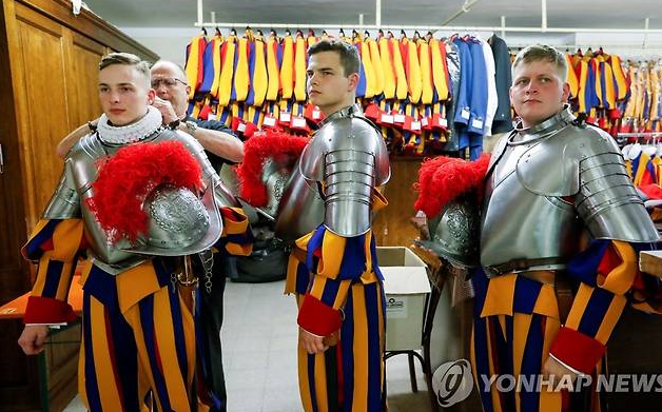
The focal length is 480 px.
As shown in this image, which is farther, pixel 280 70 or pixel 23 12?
pixel 280 70

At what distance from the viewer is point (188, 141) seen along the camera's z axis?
1.55 meters

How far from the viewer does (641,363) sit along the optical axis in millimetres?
2108

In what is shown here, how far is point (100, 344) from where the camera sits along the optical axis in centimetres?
143

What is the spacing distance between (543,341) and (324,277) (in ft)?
2.23

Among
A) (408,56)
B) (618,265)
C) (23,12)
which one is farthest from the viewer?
(408,56)

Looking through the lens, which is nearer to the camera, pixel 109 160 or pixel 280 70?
pixel 109 160

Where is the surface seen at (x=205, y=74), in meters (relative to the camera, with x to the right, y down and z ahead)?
(-1.06, -1.11, 4.06)

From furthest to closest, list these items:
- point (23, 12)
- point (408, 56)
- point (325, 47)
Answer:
point (408, 56) → point (23, 12) → point (325, 47)

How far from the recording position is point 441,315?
2.45 m

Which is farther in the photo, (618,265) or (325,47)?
(325,47)

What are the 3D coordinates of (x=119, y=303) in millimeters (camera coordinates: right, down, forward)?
(-620, 287, 1424)

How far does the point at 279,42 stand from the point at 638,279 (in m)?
3.55

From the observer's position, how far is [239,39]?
4.13 meters

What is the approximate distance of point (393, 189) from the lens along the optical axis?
4.99 meters

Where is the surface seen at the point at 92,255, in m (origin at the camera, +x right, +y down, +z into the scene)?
(-0.72, 0.15, 1.47)

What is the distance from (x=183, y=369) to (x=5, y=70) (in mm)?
1655

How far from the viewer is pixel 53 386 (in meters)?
2.41

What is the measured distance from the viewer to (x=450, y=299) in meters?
2.28

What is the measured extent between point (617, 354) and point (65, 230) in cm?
220

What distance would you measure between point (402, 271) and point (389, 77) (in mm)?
2236

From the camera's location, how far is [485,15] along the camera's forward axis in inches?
193

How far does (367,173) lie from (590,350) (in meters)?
0.79
